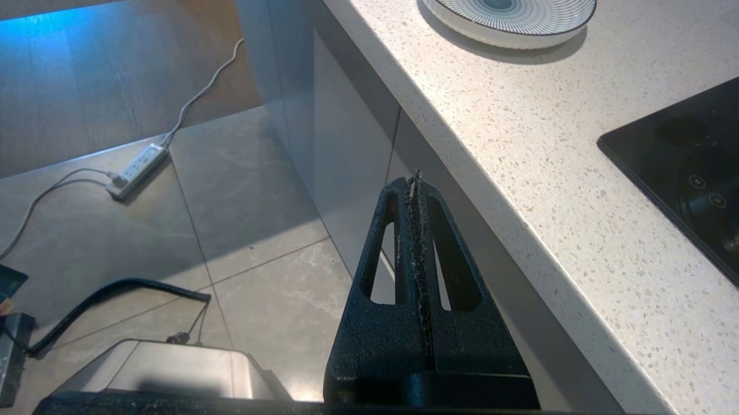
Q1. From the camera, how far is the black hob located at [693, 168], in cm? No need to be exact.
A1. Roughly 31 centimeters.

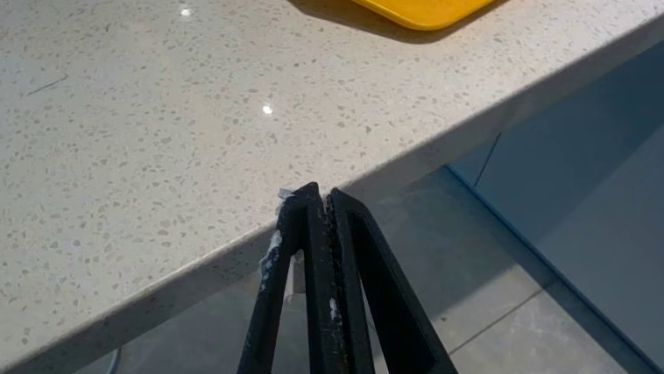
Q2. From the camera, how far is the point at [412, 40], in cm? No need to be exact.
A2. Roughly 37 centimeters.

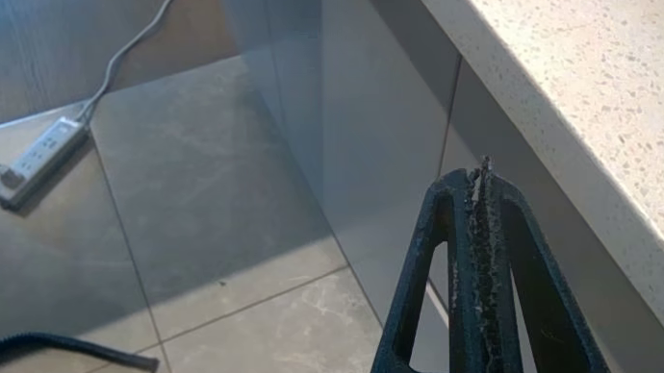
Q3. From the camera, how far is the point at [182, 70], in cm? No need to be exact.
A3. Roughly 152 centimeters.

